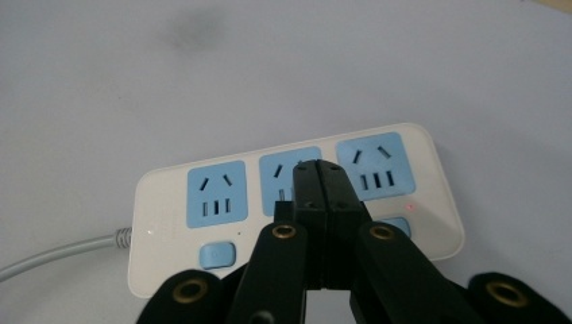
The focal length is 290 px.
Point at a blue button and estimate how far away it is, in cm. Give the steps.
Location: (217, 254)
Opposite edges: (200, 257), (235, 252)
Span in the image = sqrt((235 - 200)^2 + (257 - 252)^2) = 35 px
True span: about 1.8 cm
Distance from the camera = focal length * true span / span in the image = 290 * 1.8 / 35 = 14.9 cm
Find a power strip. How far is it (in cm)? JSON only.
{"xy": [205, 200], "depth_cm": 15.7}
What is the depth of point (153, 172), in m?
0.170
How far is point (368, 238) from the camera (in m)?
0.062
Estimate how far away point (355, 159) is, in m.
0.149
